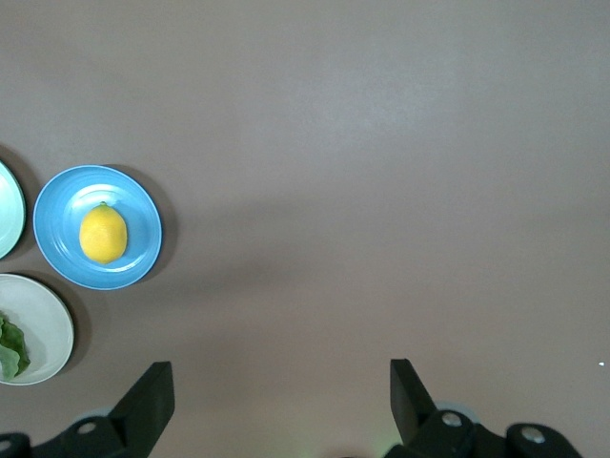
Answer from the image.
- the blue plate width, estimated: 0.195 m
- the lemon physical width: 0.075 m
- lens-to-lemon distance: 0.530 m
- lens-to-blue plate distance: 0.570 m
